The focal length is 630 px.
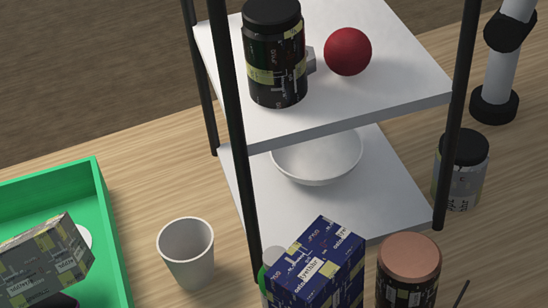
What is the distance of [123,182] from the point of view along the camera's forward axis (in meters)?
1.005

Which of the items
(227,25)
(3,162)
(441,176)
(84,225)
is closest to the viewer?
(227,25)

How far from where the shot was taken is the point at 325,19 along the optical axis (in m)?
0.847

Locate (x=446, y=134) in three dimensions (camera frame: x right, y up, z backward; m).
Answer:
(0.208, 0.024, -0.767)

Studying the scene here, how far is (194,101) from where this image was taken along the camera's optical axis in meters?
2.537

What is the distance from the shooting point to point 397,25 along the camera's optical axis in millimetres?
823

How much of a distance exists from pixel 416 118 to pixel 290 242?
337mm

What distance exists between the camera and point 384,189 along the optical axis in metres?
0.929

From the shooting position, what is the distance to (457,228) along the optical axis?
89.0 centimetres

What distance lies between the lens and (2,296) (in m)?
0.764

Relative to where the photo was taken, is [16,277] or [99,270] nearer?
[16,277]

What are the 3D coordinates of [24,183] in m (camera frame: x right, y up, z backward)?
(-0.364, -0.042, -0.925)

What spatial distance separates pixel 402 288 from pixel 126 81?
2.143 metres

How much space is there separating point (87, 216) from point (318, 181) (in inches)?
13.92

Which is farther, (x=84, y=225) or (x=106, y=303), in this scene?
(x=84, y=225)

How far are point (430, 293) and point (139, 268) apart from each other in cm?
39.7

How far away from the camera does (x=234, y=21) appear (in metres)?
0.860
